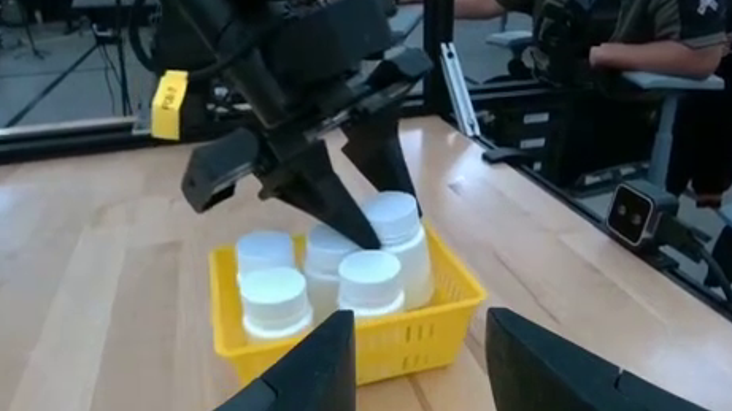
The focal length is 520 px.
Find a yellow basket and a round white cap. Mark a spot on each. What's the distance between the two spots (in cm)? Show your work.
Yellow basket: at (408, 341), depth ≈ 28.6 cm
Round white cap: at (391, 208), depth ≈ 31.2 cm
Difference in the image plane ≈ 7.6 cm
Depth difference = 31.2 − 28.6 = 2.6 cm
Distance = √(difference in the image plane² + depth difference²) = √(7.6² + 2.6²) = 8.0 cm
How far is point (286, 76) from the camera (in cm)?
28.0
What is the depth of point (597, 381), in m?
0.070
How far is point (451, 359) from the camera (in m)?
0.307
